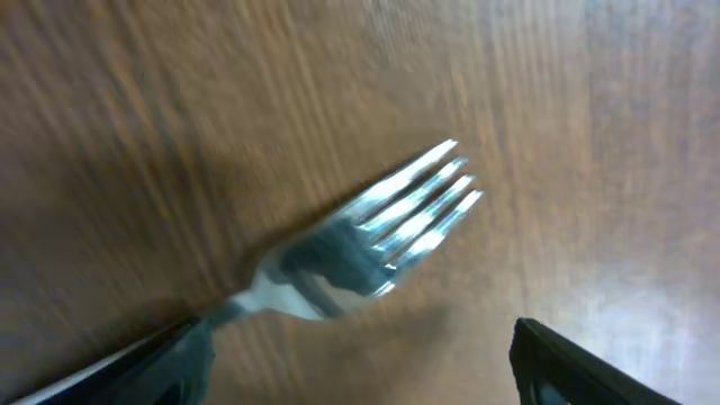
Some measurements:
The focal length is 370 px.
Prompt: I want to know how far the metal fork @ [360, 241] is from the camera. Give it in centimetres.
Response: about 10.4 centimetres

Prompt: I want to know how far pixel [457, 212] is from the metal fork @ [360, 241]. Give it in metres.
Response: about 0.029 metres

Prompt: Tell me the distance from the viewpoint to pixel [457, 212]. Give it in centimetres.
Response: about 10.6 centimetres

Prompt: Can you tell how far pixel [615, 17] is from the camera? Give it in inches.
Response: about 3.5 inches

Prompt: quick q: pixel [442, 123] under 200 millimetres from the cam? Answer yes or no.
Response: yes

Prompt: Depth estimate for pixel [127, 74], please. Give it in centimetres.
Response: about 9.0 centimetres

